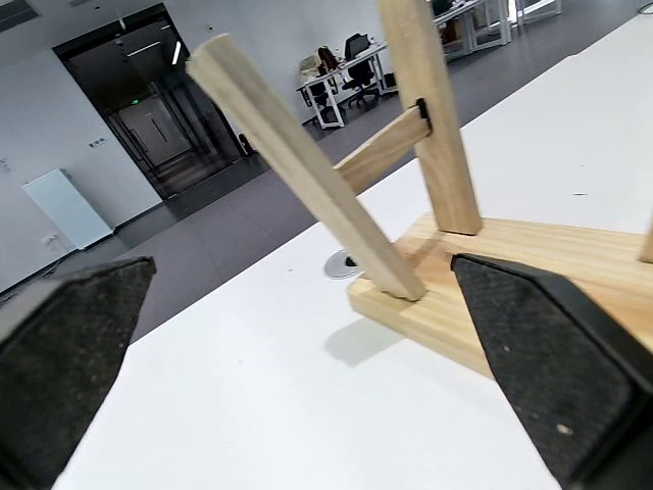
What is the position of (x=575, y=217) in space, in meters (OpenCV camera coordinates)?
(0.251, -0.039, 0.308)

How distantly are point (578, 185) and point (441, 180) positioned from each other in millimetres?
200

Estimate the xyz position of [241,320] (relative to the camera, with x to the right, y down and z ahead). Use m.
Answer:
(-0.110, 0.083, 0.409)

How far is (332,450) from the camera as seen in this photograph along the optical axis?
0.699ft

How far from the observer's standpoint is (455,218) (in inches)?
11.56

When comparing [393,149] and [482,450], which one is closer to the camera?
[482,450]

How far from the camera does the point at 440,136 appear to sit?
0.249 metres

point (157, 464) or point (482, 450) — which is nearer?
point (482, 450)

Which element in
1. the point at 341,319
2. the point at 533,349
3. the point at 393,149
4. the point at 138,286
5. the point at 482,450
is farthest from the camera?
the point at 341,319

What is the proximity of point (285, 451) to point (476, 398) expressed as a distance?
0.462ft

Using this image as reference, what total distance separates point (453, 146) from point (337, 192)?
11.9cm

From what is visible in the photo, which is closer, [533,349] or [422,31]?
[533,349]

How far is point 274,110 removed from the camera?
177mm

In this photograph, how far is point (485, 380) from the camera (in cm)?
20.9

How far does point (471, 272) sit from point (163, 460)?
310 mm

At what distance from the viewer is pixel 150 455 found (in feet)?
0.918

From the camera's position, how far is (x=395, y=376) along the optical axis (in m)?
0.241

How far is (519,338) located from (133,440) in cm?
37.2

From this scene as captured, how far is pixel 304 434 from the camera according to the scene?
233 mm

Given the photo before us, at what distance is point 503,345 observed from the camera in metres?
0.073

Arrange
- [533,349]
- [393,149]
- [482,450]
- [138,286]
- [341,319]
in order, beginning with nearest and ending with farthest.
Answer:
[533,349], [138,286], [482,450], [393,149], [341,319]

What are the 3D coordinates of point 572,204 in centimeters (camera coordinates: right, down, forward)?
(26.3, -5.6, 32.7)

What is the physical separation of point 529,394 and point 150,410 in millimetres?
380
